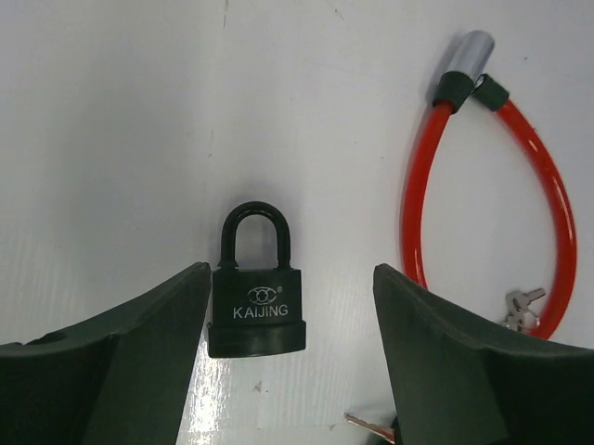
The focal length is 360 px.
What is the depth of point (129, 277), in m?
0.205
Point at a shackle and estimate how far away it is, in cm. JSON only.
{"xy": [254, 208], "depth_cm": 21.4}
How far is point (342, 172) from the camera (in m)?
0.246
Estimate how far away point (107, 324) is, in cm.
8.6
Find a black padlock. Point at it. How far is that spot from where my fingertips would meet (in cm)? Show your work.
Where the fingertips would meet: pixel (290, 272), depth ≈ 14.9 cm
Black padlock: pixel (256, 303), depth ≈ 20.1 cm
Forward = object depth - fingertip depth = 20.1 - 14.9 = 5.2 cm
Right of the fingertips ≈ -2.0 cm
Down from the fingertips ≈ 2.4 cm
Distance = sqrt(forward^2 + right^2 + down^2) = sqrt(5.2^2 + (-2.0)^2 + 2.4^2) = 6.1 cm
